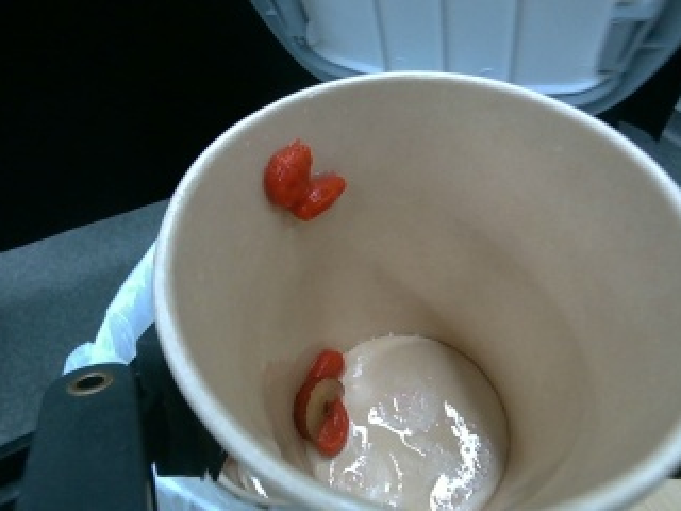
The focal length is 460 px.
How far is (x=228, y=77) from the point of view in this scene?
3.380 feet

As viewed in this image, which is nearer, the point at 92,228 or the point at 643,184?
the point at 643,184

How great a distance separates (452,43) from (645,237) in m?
0.17

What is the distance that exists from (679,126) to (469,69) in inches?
67.69

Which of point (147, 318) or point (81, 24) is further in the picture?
point (81, 24)

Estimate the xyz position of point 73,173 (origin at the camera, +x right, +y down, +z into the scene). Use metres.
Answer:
(-0.613, -0.189, 1.086)

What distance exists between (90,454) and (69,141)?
1160 mm

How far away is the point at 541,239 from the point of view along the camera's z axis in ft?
0.34

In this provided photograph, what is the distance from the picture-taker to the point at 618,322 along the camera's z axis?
84mm

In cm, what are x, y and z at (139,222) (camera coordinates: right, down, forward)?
(-70.6, -11.6, 166.0)

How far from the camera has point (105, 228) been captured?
1.66 meters

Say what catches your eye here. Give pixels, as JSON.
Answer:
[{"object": "cup", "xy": [464, 265]}]

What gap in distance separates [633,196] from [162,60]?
105.7 cm

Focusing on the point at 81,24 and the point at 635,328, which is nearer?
the point at 635,328

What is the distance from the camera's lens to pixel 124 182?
3.727 ft

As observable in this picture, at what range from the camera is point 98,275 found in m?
1.51

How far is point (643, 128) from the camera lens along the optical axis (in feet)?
4.33

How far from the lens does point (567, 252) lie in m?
0.10
